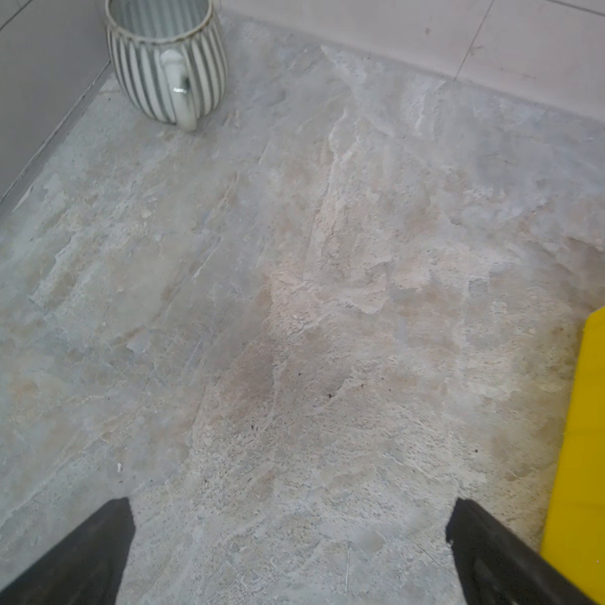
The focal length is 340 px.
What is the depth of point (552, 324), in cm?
28.1
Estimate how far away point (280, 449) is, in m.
0.225
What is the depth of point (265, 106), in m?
0.345
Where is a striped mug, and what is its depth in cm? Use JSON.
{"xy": [167, 53], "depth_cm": 26.3}
